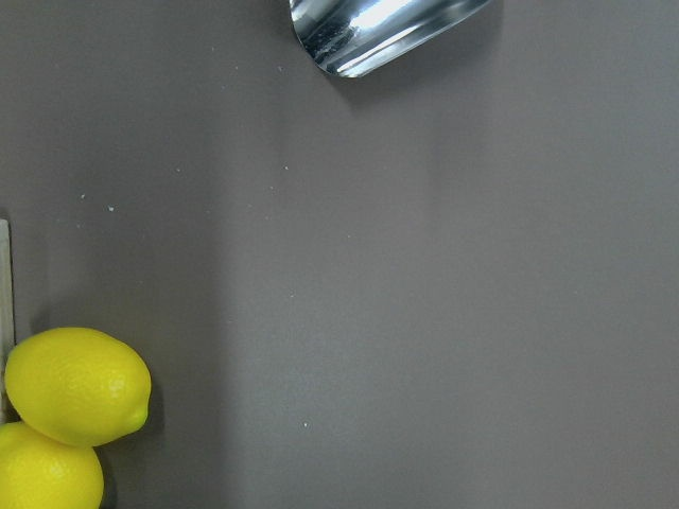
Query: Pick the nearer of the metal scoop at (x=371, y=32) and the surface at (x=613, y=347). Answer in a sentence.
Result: Out of the metal scoop at (x=371, y=32) and the surface at (x=613, y=347), closest to the camera is the metal scoop at (x=371, y=32).
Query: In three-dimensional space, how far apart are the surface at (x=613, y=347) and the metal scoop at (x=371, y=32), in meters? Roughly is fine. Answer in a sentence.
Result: In the real scene, the surface at (x=613, y=347) and the metal scoop at (x=371, y=32) are separated by 0.27 m, point to point.
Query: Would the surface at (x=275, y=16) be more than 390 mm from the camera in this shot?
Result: no
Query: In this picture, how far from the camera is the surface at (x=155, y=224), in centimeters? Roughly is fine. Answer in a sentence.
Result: From where the picture was taken, the surface at (x=155, y=224) is about 33 cm away.
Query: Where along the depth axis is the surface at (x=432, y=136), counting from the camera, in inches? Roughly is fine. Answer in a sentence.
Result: Along the camera's viewing axis, the surface at (x=432, y=136) is 13 in out.
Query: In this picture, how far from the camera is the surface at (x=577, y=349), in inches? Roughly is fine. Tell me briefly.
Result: The depth of the surface at (x=577, y=349) is 14 in.
